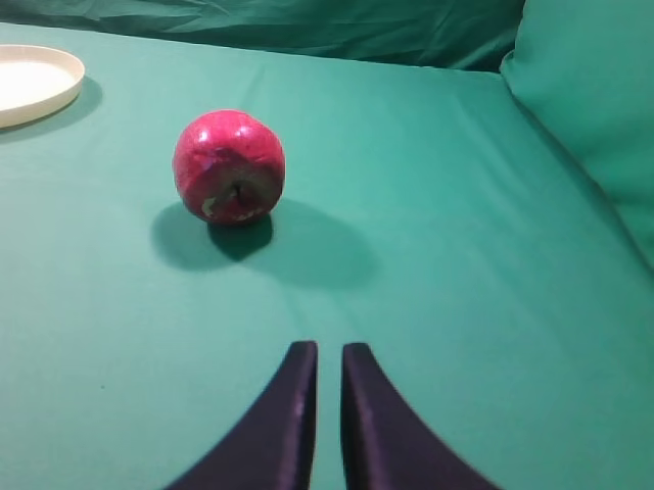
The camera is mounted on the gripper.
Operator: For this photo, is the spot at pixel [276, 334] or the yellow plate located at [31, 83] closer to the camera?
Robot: The spot at pixel [276, 334] is the nearer one.
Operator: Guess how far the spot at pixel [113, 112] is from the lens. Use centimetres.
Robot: Roughly 50 centimetres from the viewpoint.
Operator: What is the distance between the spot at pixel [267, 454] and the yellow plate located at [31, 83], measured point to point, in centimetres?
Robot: Roughly 58 centimetres in a straight line.
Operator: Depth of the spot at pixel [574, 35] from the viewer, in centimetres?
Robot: 47 centimetres from the camera.
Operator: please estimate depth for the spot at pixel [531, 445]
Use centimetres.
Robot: Roughly 25 centimetres.
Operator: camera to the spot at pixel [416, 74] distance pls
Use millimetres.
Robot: Its depth is about 639 millimetres.
